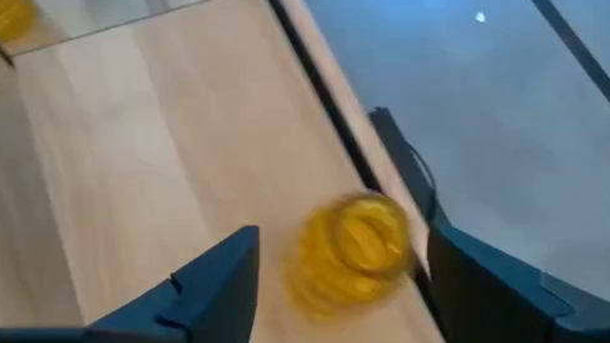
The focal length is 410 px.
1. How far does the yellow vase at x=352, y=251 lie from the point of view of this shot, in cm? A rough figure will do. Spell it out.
seventeen centimetres
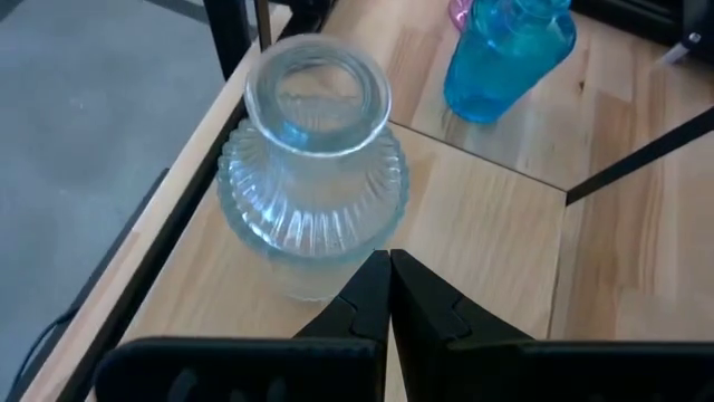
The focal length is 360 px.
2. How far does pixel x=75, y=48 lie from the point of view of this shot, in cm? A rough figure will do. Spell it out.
one hundred nineteen centimetres
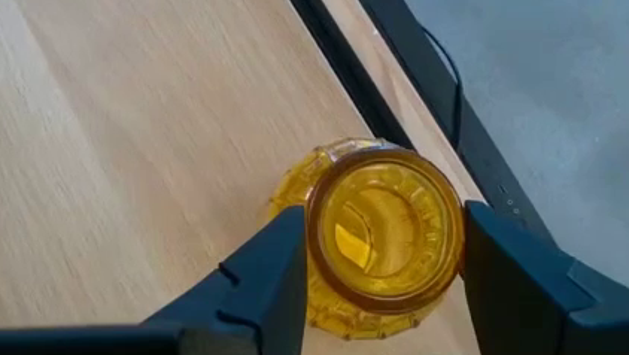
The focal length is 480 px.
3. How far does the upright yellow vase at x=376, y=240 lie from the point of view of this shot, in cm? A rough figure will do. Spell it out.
eleven centimetres
